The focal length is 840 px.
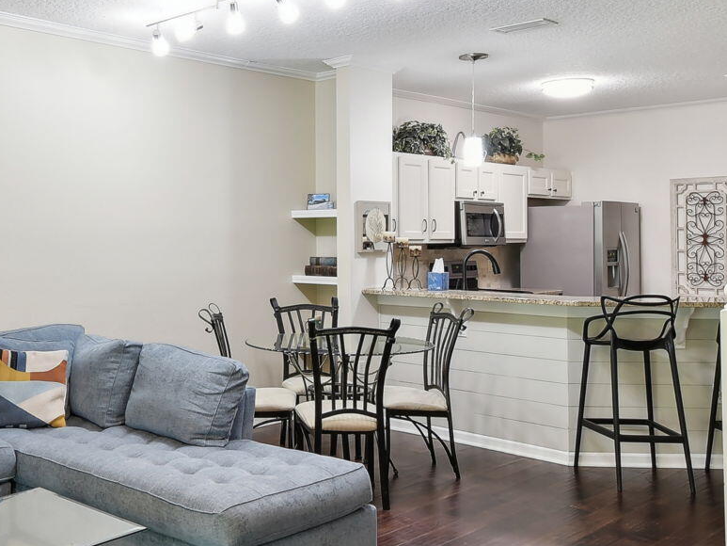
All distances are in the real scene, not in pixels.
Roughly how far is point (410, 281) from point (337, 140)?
182 cm

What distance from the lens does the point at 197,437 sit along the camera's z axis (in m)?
3.77

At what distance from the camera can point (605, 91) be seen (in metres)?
7.95

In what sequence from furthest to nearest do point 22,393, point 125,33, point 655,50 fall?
1. point 655,50
2. point 125,33
3. point 22,393

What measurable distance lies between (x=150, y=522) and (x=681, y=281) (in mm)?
6821

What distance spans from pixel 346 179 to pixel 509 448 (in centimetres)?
216

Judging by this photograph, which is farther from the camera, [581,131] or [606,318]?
[581,131]

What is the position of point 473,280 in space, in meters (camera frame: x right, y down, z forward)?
(0.86, 0.05, 7.47)

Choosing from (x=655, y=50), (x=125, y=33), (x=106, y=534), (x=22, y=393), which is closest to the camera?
(x=106, y=534)

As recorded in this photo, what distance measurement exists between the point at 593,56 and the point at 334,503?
4.30m

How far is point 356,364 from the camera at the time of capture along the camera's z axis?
4896 millimetres

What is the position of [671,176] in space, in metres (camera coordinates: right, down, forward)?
(2.83, -0.95, 8.77)

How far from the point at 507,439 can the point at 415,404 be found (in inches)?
49.6

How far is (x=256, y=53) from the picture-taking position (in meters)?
5.76

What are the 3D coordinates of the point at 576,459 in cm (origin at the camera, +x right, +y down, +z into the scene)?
(121, 110, 543)

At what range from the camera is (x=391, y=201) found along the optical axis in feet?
21.9

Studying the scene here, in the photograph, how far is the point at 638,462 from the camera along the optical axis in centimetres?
563

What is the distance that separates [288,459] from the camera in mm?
3525

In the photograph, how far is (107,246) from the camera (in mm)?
5169

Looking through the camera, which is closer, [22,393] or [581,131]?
[22,393]

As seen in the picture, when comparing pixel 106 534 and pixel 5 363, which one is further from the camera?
pixel 5 363

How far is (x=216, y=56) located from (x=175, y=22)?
3.11 feet

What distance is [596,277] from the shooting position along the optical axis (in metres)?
8.18
